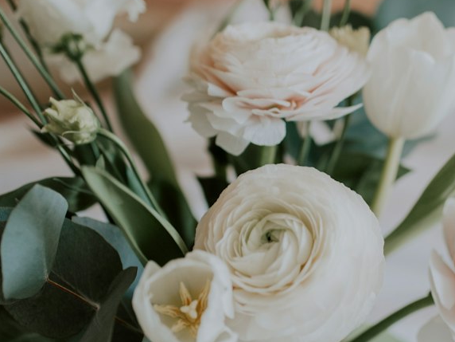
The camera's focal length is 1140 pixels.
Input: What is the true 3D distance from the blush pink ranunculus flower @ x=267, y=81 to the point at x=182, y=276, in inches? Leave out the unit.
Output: 3.8
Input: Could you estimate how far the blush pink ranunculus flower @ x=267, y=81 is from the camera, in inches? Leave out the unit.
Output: 20.3
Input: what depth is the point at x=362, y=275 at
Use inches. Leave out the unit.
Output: 19.3
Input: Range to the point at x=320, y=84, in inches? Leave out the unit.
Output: 20.7
